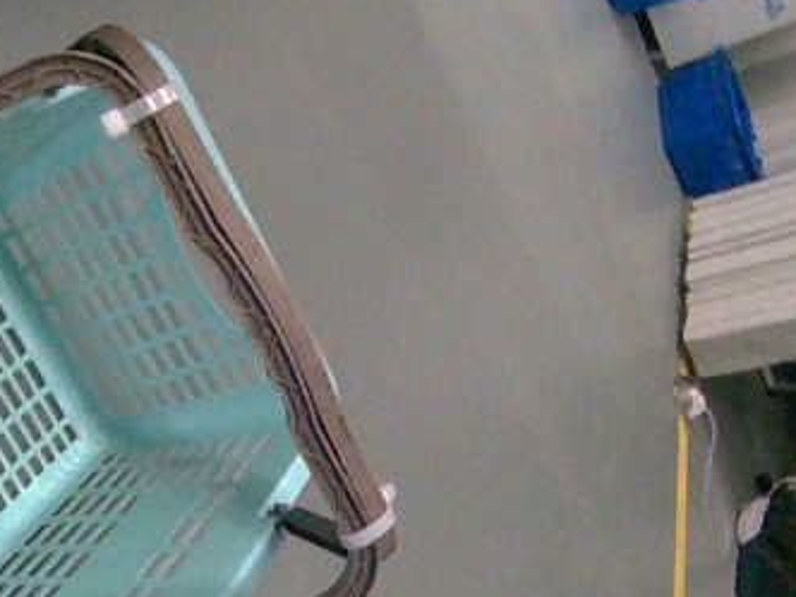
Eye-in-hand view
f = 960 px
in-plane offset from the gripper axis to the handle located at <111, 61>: 80 millimetres to the left and 36 millimetres down
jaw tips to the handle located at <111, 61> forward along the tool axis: 308 millimetres
